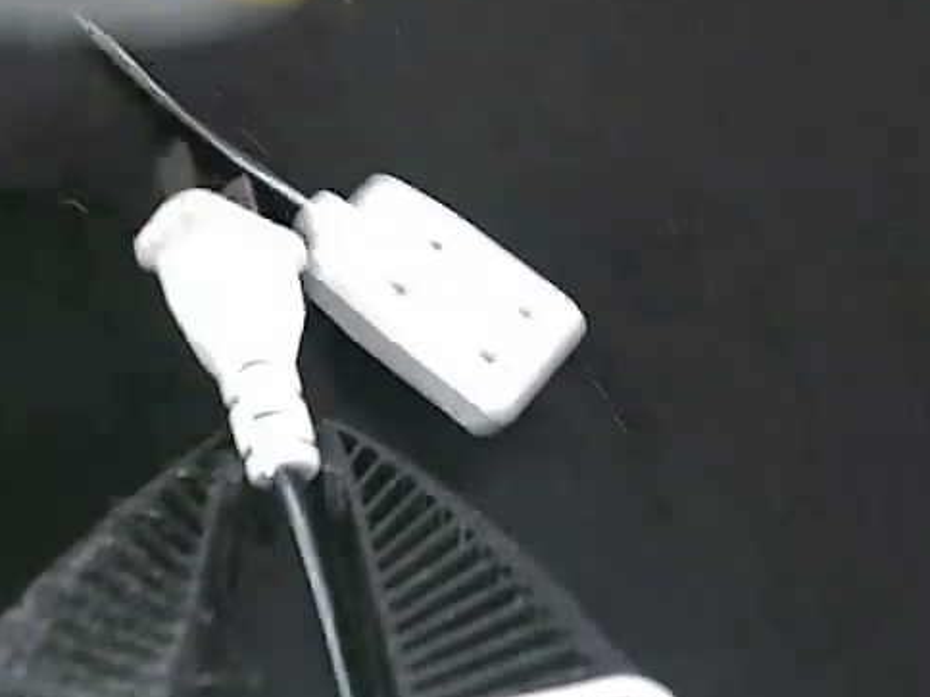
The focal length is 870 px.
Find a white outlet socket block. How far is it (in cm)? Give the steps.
Position in the image: (410, 279)
Edge pixels: (311, 199), (543, 383)
Size in pixels = sqrt((543 - 311)**2 + (383 - 199)**2) = 296 px
Actual size ~ 6.0 cm
Distance from the camera = focal length * actual size / size in pixels = 870 * 6.0 / 296 = 17.6 cm
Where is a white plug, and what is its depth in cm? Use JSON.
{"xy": [225, 264], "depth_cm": 13.4}
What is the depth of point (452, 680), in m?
0.08
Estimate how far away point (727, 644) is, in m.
0.18
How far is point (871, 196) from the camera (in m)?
0.21
